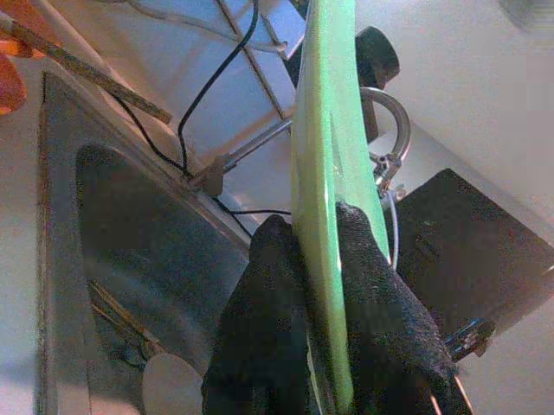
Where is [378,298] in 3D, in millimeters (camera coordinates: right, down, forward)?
(17, 15, 62)

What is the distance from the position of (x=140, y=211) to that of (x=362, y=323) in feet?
1.607

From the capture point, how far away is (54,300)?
0.611 feet

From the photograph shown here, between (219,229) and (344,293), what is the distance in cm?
56.6

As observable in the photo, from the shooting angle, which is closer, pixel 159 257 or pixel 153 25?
pixel 153 25

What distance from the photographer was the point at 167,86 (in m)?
0.502

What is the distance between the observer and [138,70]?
18.52 inches

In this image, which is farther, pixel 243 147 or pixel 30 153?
pixel 243 147

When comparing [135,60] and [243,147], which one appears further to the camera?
[243,147]

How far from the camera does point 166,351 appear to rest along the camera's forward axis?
0.590 metres

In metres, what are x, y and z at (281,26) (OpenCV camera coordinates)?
(0.003, -0.245, 0.461)

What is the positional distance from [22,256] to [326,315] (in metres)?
0.195

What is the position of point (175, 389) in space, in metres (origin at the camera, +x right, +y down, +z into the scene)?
(-0.132, 0.225, 0.443)

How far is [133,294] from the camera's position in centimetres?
56.7

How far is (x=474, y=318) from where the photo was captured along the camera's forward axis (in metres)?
0.552

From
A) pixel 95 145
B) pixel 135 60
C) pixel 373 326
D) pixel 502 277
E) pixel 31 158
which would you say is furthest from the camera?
pixel 502 277

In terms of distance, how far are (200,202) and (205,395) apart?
0.557 meters

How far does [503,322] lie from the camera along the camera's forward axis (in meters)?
0.576

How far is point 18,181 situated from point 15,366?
0.128 metres

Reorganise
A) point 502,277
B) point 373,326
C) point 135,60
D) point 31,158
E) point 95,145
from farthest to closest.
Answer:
point 502,277 > point 135,60 > point 95,145 > point 31,158 > point 373,326

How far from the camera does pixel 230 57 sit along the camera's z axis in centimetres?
44.3

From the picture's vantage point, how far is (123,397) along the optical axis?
18.8cm

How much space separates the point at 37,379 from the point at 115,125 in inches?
14.21
